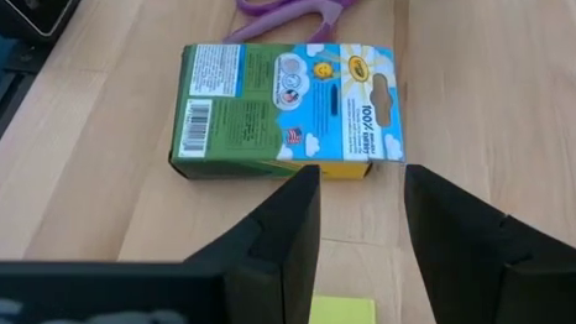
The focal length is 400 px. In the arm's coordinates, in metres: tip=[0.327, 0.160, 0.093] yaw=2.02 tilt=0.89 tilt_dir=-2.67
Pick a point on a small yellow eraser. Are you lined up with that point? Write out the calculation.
Small yellow eraser: pixel (339, 313)
Spot straight below the gripper: (349, 256)
Gap right in the image ≈ -0.005 m
Gap up in the image ≈ -0.026 m
Image right, in the arm's axes = (cos(yaw), sin(yaw)) = (cos(2.02), sin(2.02)) = (-0.434, 0.901)
Image up, in the arm's axes = (-sin(yaw), cos(yaw)) = (-0.901, -0.434)
Move = gap right · image right + gap up · image up = -0.005 · (-0.434, 0.901) + (-0.026) · (-0.901, -0.434) = (0.026, 0.007) m
Goal = tip + move = (0.327, 0.160) + (0.026, 0.007) = (0.353, 0.167) m
Distance to move = √(0.026² + 0.007²) = 0.027 m
Lined up (within 0.02 m)? 0.027 ≥ 0.02, so no
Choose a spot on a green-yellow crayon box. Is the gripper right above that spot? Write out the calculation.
Green-yellow crayon box: pixel (278, 108)
Spot straight below the gripper: (349, 256)
Gap right in the image ≈ -0.035 m
Gap up in the image ≈ 0.067 m
Image right, in the arm's axes = (cos(yaw), sin(yaw)) = (cos(2.02), sin(2.02)) = (-0.434, 0.901)
Image up, in the arm's axes = (-sin(yaw), cos(yaw)) = (-0.901, -0.434)
Move = gap right · image right + gap up · image up = -0.035 · (-0.434, 0.901) + 0.067 · (-0.901, -0.434) = (-0.045, -0.061) m
Goal = tip + move = (0.327, 0.160) + (-0.045, -0.061) = (0.282, 0.099) m
Distance to move = √((-0.045)² + (-0.061)²) = 0.076 m
Lined up (within 0.02 m)? 0.076 ≥ 0.02, so no
